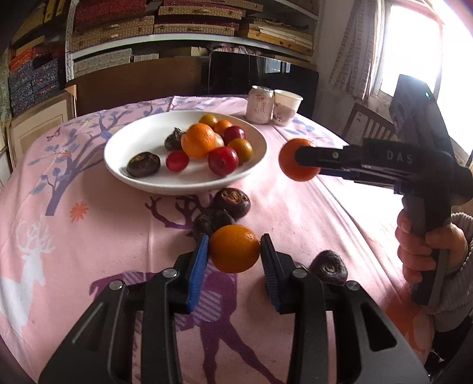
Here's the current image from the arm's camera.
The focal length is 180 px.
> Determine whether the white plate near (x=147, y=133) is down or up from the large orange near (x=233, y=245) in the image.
up
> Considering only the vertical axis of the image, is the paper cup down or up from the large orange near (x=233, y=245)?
up
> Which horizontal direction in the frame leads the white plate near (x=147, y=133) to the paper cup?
right
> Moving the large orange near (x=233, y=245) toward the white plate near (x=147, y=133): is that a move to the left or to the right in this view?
left
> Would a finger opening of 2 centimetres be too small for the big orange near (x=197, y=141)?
yep
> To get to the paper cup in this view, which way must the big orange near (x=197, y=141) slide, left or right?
right
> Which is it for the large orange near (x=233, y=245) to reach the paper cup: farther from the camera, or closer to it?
farther
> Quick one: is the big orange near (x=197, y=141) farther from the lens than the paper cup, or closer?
closer
